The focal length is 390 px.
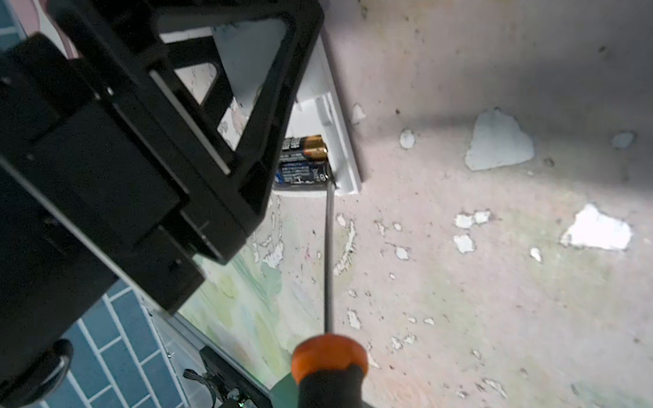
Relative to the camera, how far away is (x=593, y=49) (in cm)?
9.4

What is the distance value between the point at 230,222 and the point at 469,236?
84 millimetres

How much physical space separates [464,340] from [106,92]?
0.491ft

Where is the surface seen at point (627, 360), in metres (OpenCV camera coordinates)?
(0.091, 0.044, 0.117)

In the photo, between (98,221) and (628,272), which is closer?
(98,221)

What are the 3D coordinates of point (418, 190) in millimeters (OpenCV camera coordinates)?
(35, -4, 147)

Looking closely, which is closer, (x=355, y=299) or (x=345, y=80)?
(x=345, y=80)

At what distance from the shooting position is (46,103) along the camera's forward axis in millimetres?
79

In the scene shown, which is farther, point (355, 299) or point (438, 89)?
point (355, 299)

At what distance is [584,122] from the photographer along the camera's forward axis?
0.101 metres

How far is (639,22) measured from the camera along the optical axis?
0.087m

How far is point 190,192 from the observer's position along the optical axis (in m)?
0.096

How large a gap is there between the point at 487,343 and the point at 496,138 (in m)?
0.078

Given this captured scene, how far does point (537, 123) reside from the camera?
0.109 metres

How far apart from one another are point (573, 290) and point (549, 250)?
0.045 ft

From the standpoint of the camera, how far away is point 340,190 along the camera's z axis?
171 millimetres

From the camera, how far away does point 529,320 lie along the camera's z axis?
0.135 m

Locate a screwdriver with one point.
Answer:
(328, 392)
